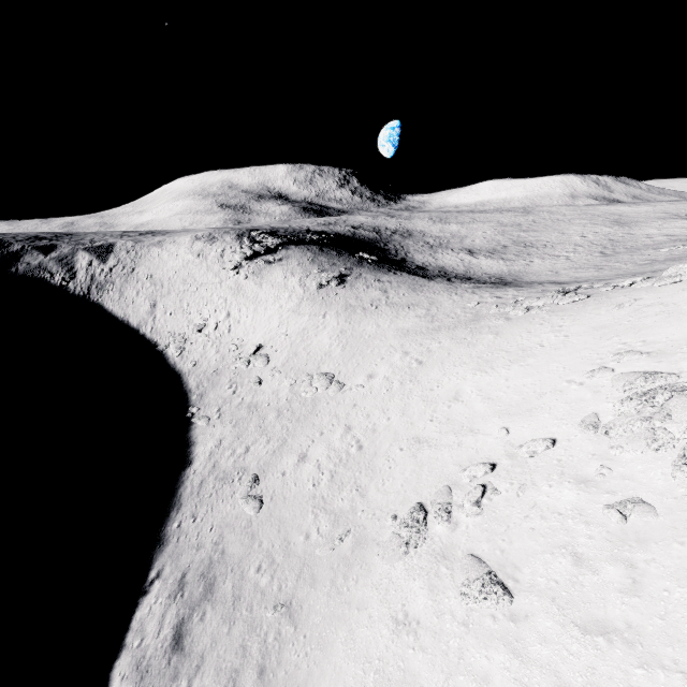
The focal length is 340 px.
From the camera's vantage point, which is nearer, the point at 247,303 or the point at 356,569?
the point at 356,569

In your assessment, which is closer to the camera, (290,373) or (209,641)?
(209,641)

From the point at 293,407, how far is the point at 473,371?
13.6 meters

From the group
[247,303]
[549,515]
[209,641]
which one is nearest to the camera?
[549,515]

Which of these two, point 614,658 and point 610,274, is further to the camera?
point 610,274

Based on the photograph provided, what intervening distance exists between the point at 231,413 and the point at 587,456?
24712mm

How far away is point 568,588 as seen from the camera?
7992 millimetres

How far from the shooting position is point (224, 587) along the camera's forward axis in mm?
14000

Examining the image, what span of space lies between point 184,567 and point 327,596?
801 centimetres

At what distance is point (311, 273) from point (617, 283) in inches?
1262

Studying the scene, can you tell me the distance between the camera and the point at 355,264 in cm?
4772

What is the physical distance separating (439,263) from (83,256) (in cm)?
5165

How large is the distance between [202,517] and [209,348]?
22.4 metres

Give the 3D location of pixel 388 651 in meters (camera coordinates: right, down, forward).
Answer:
(1.18, 8.16, 9.12)

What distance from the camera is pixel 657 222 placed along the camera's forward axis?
58.4m

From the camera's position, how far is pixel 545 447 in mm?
12172

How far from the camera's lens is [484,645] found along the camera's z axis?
8.04 metres

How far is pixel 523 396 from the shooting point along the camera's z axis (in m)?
15.7

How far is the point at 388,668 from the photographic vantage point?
28.6 ft

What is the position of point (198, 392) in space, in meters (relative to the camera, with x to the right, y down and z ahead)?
(-13.81, 4.64, 32.62)

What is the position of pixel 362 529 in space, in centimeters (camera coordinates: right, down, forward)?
(75, 747, 1378)

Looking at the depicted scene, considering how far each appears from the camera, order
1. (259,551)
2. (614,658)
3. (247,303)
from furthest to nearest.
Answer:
(247,303), (259,551), (614,658)

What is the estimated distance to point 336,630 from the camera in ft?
34.0
